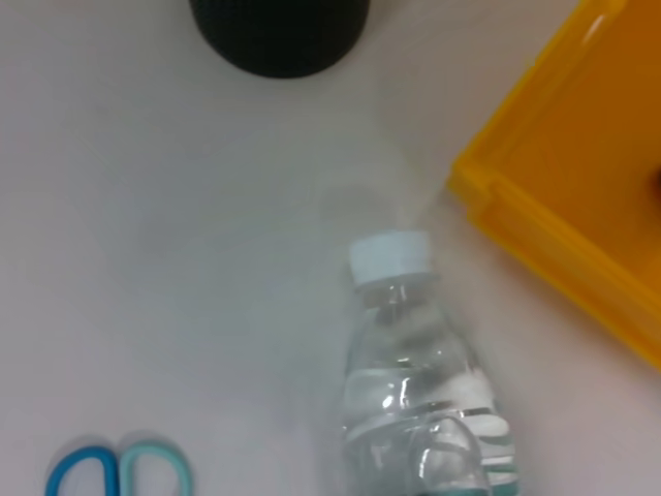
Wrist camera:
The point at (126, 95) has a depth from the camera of 27.1 centimetres.
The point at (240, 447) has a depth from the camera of 24.9 centimetres.
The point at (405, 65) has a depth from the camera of 28.3 centimetres.
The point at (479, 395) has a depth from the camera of 21.2 centimetres.
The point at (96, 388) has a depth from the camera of 24.9 centimetres.
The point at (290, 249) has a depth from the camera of 26.4 centimetres.
